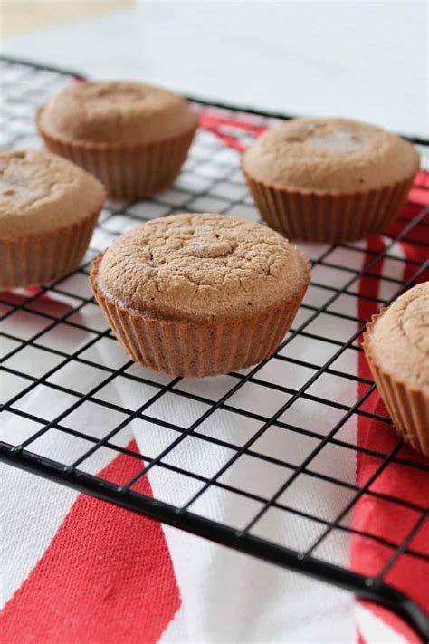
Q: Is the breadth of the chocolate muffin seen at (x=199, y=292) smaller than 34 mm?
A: nope
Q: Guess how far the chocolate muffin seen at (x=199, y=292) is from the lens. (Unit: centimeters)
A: roughly 44.5 cm
